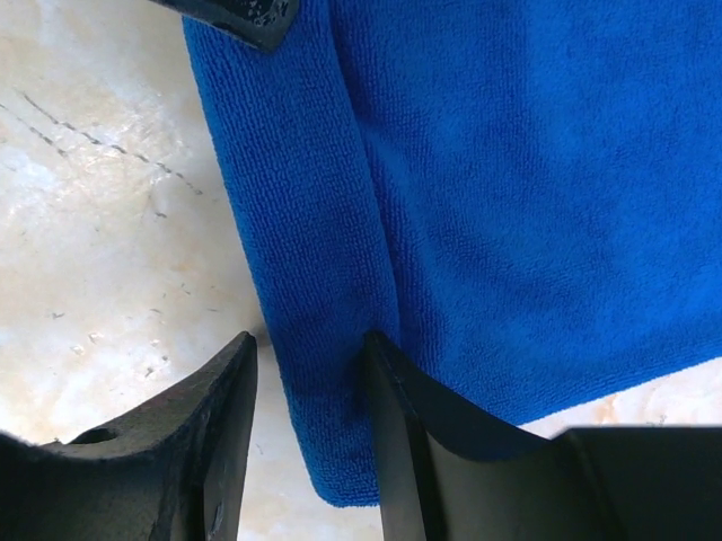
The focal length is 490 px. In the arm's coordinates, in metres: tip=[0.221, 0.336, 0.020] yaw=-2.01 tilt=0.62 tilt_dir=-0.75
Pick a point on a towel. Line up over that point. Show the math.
Towel: at (327, 338)
Going straight down, the gripper lands at: (313, 340)
Error right in the image ≈ 0.001 m
Error up in the image ≈ 0.006 m
Image right, in the arm's axes = (cos(yaw), sin(yaw)) = (cos(-2.01), sin(-2.01)) = (-0.425, -0.905)
Image up, in the arm's axes = (-sin(yaw), cos(yaw)) = (0.905, -0.425)
Move = error right · image right + error up · image up = 0.001 · (-0.425, -0.905) + 0.006 · (0.905, -0.425) = (0.005, -0.003) m
New position = tip + move = (0.221, 0.336) + (0.005, -0.003) = (0.226, 0.333) m
Distance to move = √(0.005² + (-0.003)²) = 0.006 m
Lined up before moving (within 0.02 m)? 0.006 < 0.02, so yes
